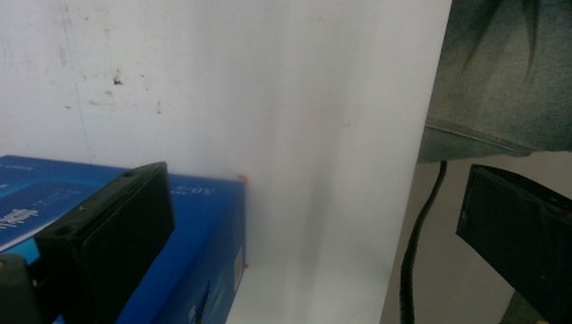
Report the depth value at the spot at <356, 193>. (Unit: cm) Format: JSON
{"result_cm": 25.5}

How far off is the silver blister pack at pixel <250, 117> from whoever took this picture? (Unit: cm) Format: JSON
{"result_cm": null}

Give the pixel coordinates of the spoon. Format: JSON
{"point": null}

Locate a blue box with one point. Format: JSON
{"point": [201, 236]}

